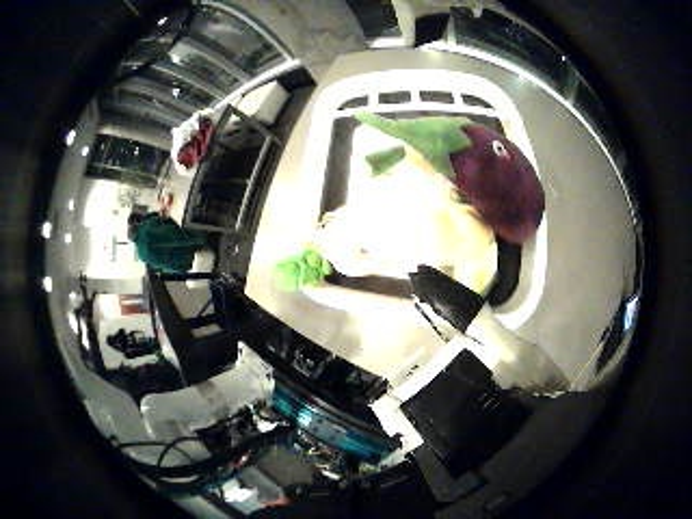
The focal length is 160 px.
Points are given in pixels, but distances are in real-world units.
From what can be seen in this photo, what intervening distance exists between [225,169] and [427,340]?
2.46 m

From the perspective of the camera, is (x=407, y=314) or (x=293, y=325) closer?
(x=407, y=314)

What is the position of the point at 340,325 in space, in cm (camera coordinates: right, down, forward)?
(-0.5, 14.4, 32.2)

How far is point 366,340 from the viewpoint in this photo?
0.30 m

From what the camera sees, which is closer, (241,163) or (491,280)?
(491,280)

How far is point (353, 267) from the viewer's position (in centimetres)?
18.7

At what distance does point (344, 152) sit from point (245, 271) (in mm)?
1462

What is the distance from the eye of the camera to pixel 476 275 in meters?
0.14

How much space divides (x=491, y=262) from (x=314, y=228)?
230 mm

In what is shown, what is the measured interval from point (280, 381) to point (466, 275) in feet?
1.40

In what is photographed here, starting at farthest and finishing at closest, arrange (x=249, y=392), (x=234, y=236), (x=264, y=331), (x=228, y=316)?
(x=234, y=236) → (x=228, y=316) → (x=264, y=331) → (x=249, y=392)

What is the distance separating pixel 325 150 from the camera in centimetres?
22.9

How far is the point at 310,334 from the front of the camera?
1.148 feet

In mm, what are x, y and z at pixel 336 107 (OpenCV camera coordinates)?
(-12, -263, 222)

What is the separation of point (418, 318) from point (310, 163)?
249 millimetres

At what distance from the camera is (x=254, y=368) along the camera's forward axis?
33.1 cm

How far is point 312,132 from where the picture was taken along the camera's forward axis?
216 millimetres

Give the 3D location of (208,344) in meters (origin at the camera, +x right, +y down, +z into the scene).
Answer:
(-0.463, 0.307, 0.412)

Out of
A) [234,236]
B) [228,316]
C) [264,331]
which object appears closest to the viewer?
[264,331]

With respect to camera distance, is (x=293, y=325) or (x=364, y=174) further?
(x=293, y=325)

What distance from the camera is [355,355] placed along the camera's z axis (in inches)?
12.06

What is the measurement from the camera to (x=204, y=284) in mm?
1464

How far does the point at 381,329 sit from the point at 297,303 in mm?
197
